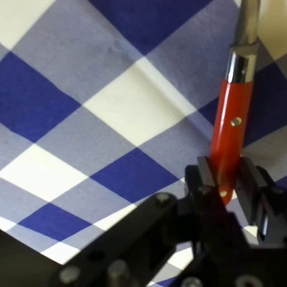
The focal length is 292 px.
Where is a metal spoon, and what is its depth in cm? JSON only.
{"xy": [232, 107], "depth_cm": 13.6}
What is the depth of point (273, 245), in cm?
10.6
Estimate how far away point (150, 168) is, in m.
0.192
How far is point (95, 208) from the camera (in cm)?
22.3
